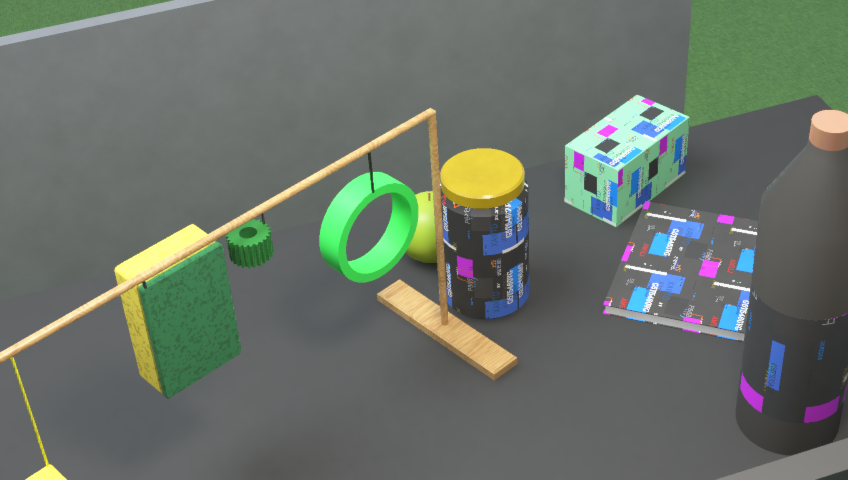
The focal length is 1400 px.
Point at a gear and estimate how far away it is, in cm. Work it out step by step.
Location: (250, 244)
Edge pixels: (246, 223), (254, 267)
Apparent size = sqrt((254 - 246)^2 + (267 - 223)^2) = 45 px
Real size ≈ 3.6 cm
Distance = focal length * real size / apparent size = 1400 * 3.6 / 45 = 112.0 cm
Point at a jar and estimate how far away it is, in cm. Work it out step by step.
Location: (485, 233)
Edge pixels: (481, 148), (491, 318)
Apparent size = sqrt((491 - 481)^2 + (318 - 148)^2) = 170 px
Real size ≈ 16.2 cm
Distance = focal length * real size / apparent size = 1400 * 16.2 / 170 = 133.4 cm
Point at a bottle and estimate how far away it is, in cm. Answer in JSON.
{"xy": [799, 300], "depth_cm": 107.8}
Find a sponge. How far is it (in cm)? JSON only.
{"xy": [180, 313], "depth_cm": 106.5}
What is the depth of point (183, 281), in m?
1.05
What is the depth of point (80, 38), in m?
1.61
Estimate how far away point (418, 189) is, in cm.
190.9
